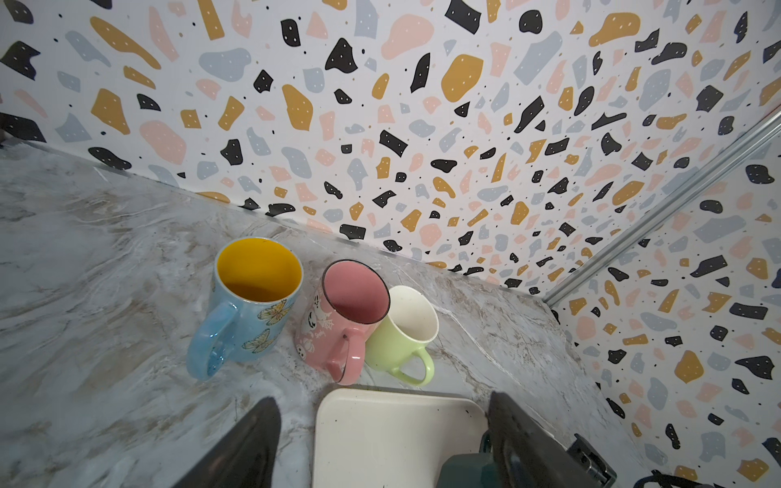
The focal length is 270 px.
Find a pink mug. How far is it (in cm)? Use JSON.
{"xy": [351, 306], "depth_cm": 37.6}
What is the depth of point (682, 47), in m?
0.447
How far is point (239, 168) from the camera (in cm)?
46.4
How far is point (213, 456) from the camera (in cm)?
6.8
